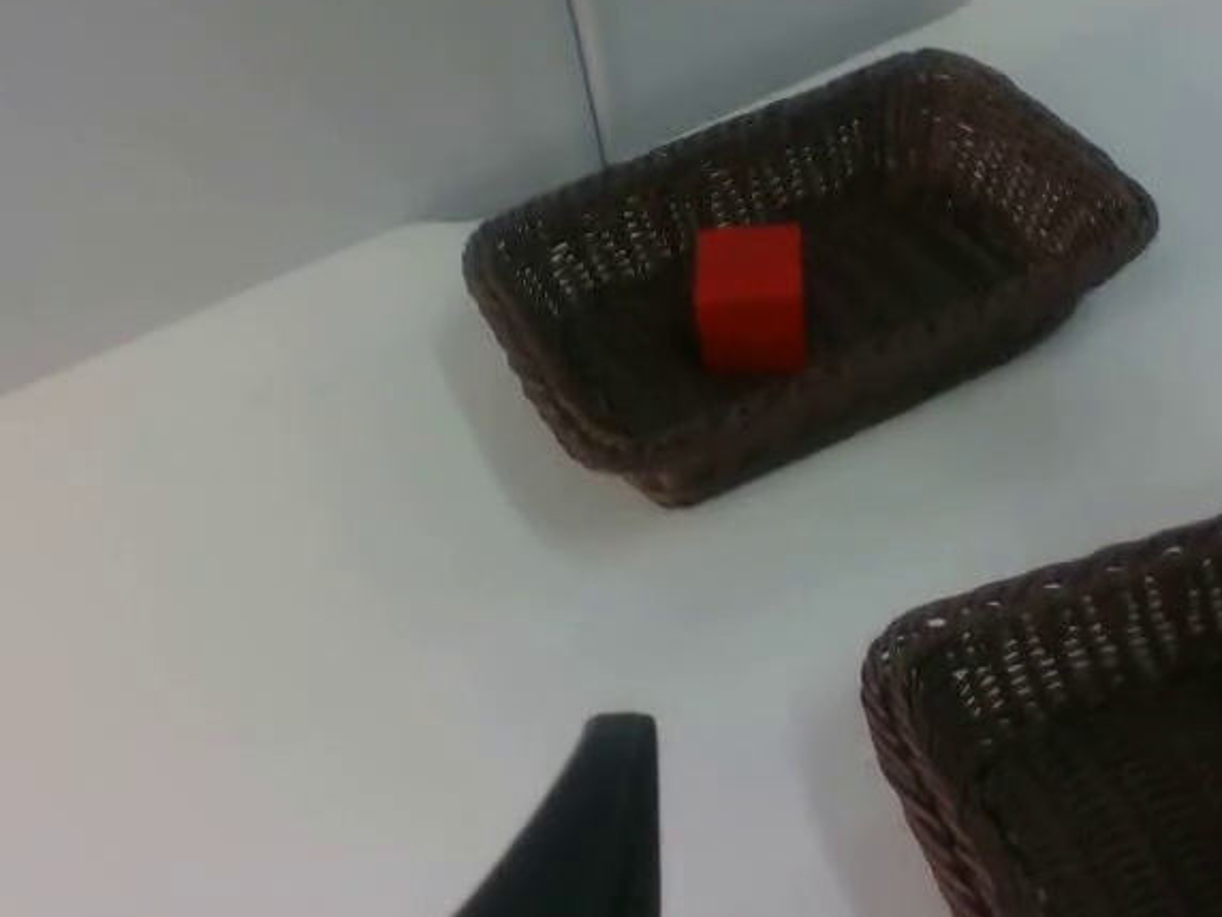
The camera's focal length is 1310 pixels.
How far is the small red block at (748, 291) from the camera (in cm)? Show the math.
Actual span ≈ 6.7 cm
Opposite edges: (745, 227), (753, 370)
Apparent span = √((753 − 745)² + (370 − 227)²) = 143 px
Distance from the camera = focal length × actual span ÷ apparent span = 1310 × 6.7 ÷ 143 = 61.4 cm
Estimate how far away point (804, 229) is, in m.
0.70
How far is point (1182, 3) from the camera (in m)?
0.82
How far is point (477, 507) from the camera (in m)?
0.62
